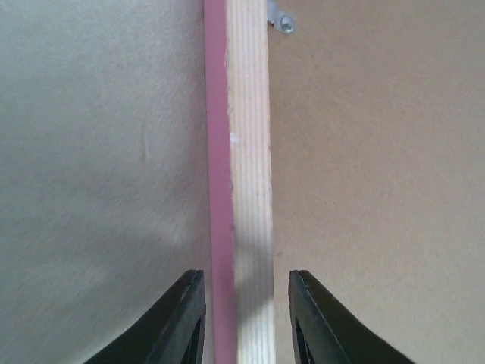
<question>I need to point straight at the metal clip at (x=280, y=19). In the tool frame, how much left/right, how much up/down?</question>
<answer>Right 14 millimetres, then up 80 millimetres.</answer>
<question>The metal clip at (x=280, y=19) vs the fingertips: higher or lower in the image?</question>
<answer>Higher.</answer>
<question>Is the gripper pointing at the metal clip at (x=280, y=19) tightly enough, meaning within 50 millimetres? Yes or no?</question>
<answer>No.</answer>
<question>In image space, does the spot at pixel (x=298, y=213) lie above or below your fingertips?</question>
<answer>Above.</answer>
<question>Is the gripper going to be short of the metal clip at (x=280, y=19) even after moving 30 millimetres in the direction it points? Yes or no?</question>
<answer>Yes.</answer>
